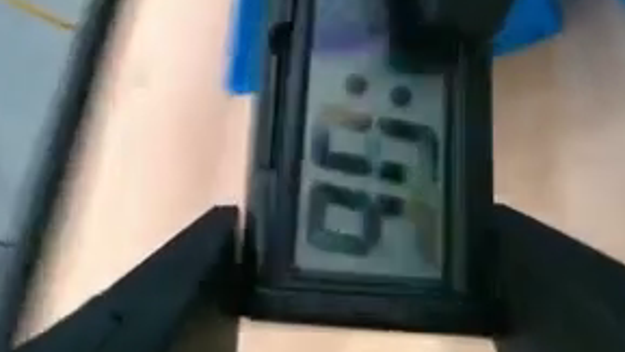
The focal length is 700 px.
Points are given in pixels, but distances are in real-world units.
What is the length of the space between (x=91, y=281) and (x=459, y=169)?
367mm

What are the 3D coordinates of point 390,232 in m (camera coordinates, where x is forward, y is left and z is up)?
(0.093, -0.010, -0.007)

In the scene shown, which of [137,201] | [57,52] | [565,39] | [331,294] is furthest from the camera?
[57,52]

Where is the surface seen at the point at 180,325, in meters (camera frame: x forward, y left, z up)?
(0.071, 0.013, -0.015)

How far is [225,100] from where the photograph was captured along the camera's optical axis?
0.413 metres

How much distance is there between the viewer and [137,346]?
66 millimetres

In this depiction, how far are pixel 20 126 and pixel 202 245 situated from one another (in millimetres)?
2631

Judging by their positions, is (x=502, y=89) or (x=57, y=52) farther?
(x=57, y=52)

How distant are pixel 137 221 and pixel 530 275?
0.358m

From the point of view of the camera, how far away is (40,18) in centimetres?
281.8

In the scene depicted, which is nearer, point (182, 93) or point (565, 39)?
point (565, 39)

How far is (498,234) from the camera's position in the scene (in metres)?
0.098

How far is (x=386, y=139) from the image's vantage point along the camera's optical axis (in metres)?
0.095

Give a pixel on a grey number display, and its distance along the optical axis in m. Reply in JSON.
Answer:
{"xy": [375, 178], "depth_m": 0.094}

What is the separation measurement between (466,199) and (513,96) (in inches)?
8.23

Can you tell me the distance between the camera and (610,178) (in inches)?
10.02

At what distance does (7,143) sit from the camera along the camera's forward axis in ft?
8.256

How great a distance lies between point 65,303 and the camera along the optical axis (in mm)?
431
